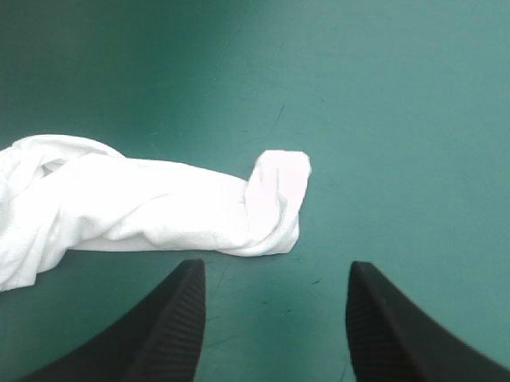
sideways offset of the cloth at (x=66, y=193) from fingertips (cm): left: 17
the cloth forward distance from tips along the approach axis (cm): 22
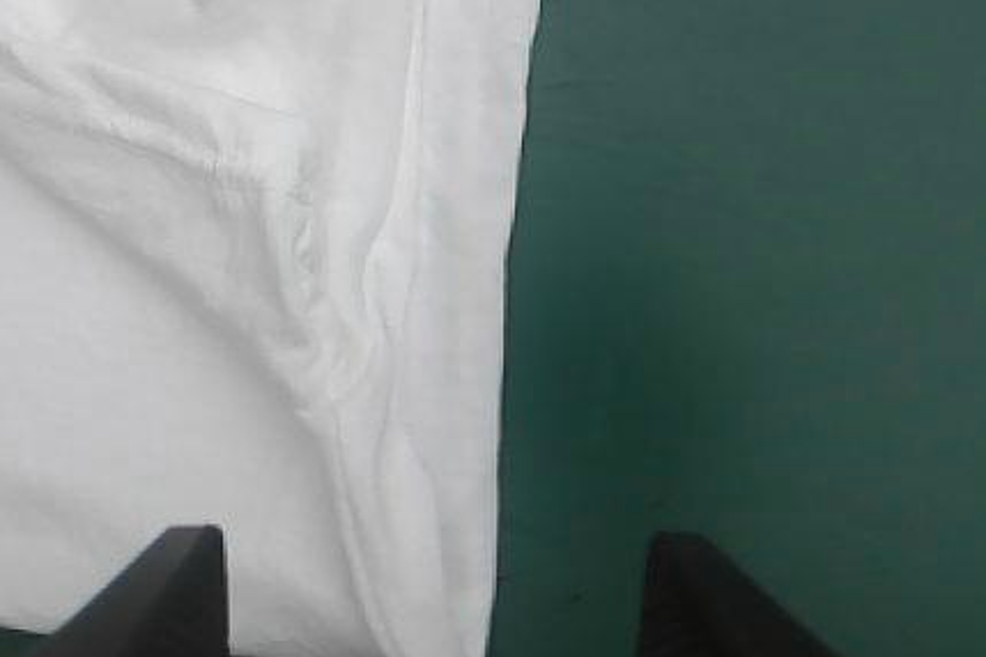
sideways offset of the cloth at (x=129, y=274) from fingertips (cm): left: 8
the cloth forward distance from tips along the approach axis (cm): 17
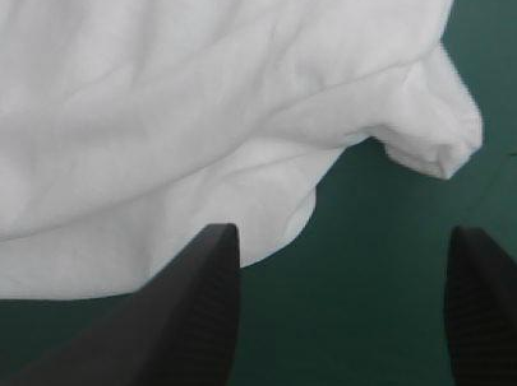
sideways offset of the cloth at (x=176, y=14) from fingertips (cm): left: 6
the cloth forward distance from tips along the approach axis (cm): 12
